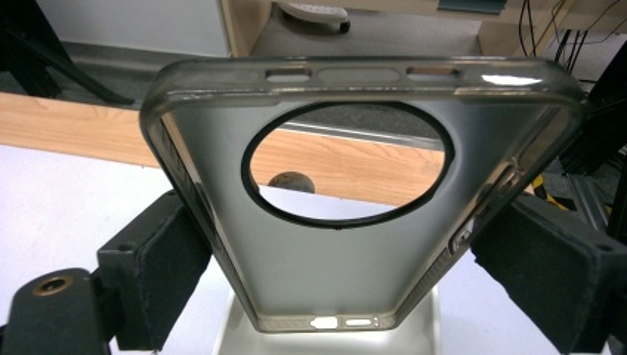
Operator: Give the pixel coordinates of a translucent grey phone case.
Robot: <348, 200>
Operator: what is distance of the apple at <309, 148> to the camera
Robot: not visible
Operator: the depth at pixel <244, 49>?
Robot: about 1492mm
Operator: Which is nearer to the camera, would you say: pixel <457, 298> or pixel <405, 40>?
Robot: pixel <457, 298>
